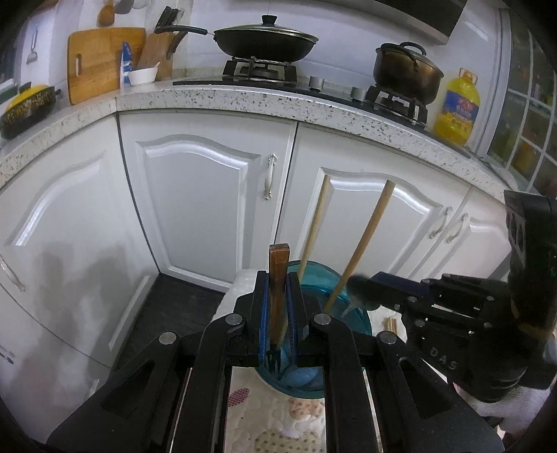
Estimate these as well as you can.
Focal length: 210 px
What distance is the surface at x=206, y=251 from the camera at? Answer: 64.7 centimetres
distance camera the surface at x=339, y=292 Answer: 19.7 centimetres
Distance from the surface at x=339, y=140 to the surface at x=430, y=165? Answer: 20.6 centimetres
